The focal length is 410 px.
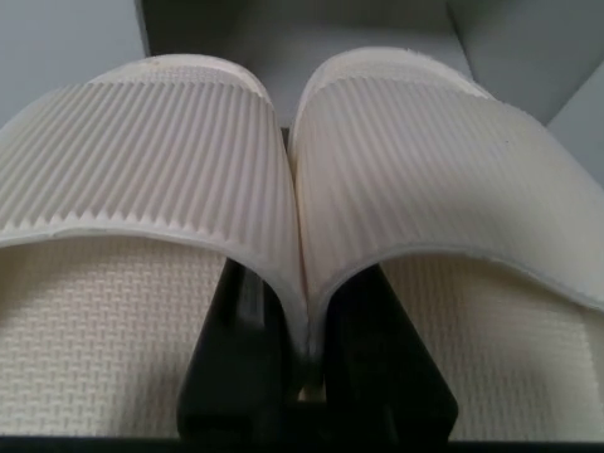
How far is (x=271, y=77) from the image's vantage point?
0.392 m

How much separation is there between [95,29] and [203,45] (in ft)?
0.743

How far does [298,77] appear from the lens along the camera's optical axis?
39.4cm

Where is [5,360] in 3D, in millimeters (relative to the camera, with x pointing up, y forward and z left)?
(-37, 104, 81)

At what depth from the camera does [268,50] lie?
1.333 ft

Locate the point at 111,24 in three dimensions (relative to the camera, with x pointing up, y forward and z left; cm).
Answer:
(10.4, 20.2, 9.8)

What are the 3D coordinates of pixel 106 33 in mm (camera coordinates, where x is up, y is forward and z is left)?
(101, 205, 102)

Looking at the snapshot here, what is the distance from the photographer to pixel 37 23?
199mm

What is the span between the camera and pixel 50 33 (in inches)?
8.01

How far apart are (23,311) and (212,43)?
1.227 feet

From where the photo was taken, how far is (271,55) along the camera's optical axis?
403 millimetres

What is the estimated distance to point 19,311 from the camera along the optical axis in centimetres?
10.8

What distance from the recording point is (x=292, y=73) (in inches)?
15.51

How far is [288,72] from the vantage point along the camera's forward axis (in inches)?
15.49
